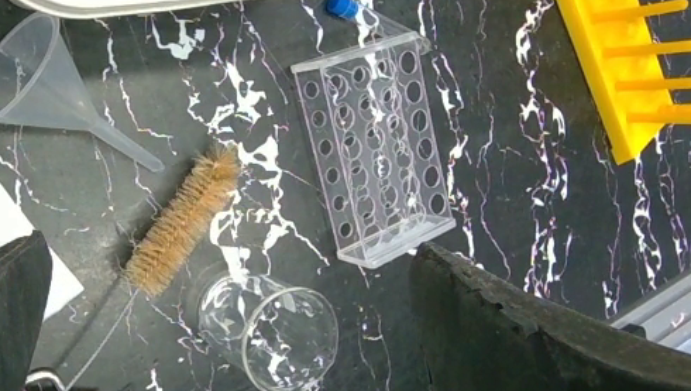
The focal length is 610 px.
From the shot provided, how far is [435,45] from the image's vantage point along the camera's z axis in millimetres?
450

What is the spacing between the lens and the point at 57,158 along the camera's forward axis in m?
0.299

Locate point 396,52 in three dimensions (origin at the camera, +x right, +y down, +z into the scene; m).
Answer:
(0.033, -0.096, 0.420)

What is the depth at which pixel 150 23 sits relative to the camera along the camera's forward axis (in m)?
0.323

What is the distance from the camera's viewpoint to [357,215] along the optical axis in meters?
0.379

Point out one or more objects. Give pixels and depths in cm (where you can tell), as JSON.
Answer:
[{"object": "blue-capped tube", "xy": [341, 7], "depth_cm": 38.6}, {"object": "clear holed rack", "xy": [374, 146]}, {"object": "clear beaker", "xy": [268, 329]}, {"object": "grey funnel", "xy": [35, 89], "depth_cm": 25.1}, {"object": "wood-coloured brush", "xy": [181, 219], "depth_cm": 32.5}]

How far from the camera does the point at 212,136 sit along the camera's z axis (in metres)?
0.352

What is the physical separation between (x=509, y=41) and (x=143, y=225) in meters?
0.319

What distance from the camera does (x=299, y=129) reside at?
1.274ft

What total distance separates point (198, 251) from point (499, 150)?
261mm

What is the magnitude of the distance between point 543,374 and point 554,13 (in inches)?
19.03

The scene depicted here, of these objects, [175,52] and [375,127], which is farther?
[375,127]

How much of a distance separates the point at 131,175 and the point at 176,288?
0.237ft

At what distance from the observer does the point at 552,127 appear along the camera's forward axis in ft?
1.755

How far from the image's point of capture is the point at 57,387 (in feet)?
1.010

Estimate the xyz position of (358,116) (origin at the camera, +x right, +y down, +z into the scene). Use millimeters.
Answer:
(7, -51, 404)

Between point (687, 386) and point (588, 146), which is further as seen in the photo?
point (588, 146)

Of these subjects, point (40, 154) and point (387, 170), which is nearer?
point (40, 154)
